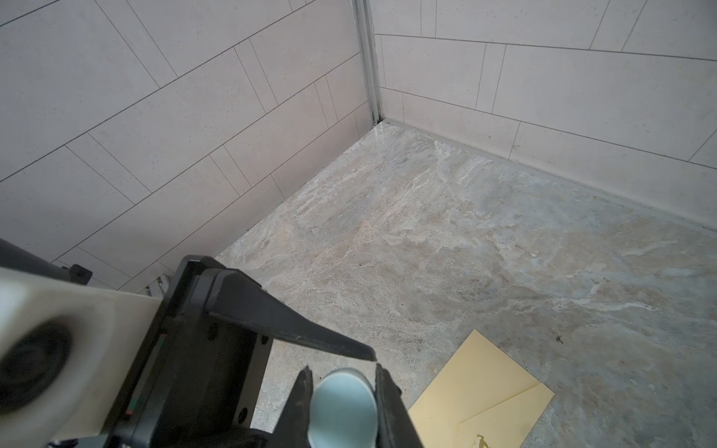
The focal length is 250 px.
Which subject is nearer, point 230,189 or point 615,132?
point 615,132

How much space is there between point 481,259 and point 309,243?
13.47 inches

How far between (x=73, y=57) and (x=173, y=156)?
17.8cm

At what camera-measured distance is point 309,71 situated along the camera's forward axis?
2.028 feet

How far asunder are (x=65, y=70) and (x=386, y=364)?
649mm

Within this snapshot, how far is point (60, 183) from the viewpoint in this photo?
435mm

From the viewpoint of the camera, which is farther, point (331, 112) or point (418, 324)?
point (331, 112)

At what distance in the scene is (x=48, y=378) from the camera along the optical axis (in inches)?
2.81

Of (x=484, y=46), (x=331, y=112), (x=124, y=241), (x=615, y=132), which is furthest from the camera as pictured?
(x=331, y=112)

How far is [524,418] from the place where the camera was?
1.023 feet

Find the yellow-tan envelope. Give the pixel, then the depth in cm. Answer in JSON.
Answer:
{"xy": [485, 391], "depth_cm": 33.8}

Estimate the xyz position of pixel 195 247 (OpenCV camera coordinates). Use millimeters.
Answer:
(-380, 13, 639)

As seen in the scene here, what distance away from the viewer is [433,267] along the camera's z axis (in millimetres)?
455

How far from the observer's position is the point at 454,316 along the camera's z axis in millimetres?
400

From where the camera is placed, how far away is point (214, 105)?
0.528m

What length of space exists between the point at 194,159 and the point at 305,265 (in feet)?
1.072

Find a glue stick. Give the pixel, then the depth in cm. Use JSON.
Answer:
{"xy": [343, 405], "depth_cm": 8.0}

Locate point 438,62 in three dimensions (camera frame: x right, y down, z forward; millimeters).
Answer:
(209, -376, 562)

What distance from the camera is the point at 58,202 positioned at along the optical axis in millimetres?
443
